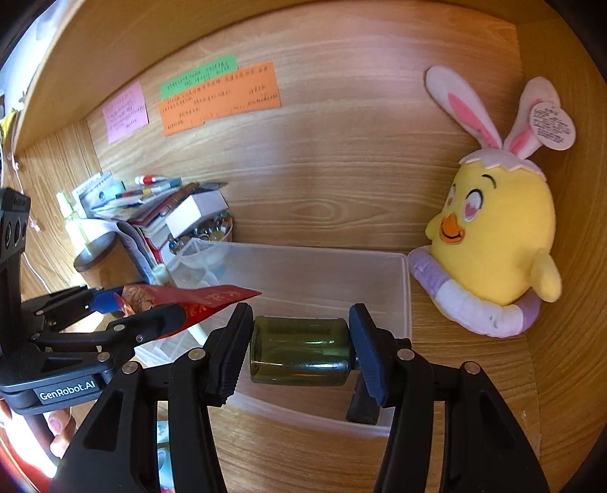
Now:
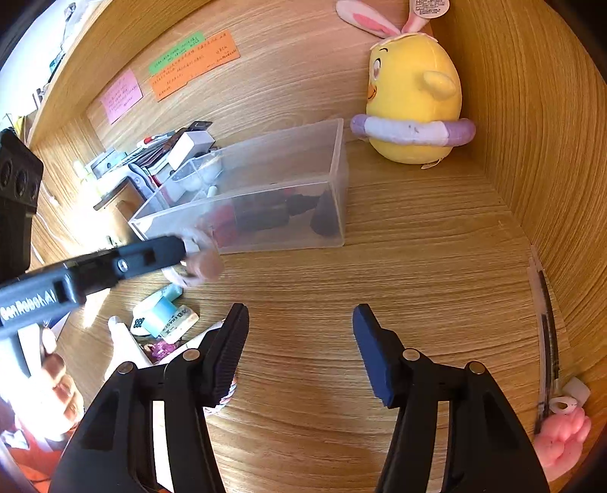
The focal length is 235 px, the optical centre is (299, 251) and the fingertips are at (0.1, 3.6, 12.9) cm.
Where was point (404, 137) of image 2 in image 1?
[480, 329]
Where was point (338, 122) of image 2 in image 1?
[402, 264]
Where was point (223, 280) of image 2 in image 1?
[234, 440]
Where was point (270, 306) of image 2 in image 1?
[289, 488]
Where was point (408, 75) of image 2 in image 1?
[511, 242]
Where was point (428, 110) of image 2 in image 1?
[513, 290]
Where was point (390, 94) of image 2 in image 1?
[480, 254]
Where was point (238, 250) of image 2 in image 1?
[253, 410]
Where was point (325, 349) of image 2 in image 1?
out of view
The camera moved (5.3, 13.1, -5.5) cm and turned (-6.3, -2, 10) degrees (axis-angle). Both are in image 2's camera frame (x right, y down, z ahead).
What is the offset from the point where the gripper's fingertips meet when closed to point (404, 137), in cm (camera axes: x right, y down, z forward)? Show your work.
Match in image 1: (480, 329)
Lens distortion: too large to triangulate
Estimated depth ≈ 19.1 cm
Right of the camera ≈ 10.2 cm
Down from the camera ≈ -11.0 cm
Offset = (right, down, depth) - fingertips = (10.2, -11.0, 19.1) - (0.1, 3.6, 12.9) = (10.1, -14.6, 6.2) cm
Would closing now pinch that exact spot? no
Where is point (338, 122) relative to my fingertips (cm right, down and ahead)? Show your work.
Match in image 1: (402, 264)
Lens distortion: too large to triangulate
Estimated depth ≈ 24.9 cm
Right of the camera ≈ 4.7 cm
Down from the camera ≈ -15.5 cm
Offset = (right, down, depth) - fingertips = (4.7, -15.5, 24.9) - (0.1, 3.6, 12.9) = (4.6, -19.1, 12.0) cm
Would closing now pinch that exact spot? no
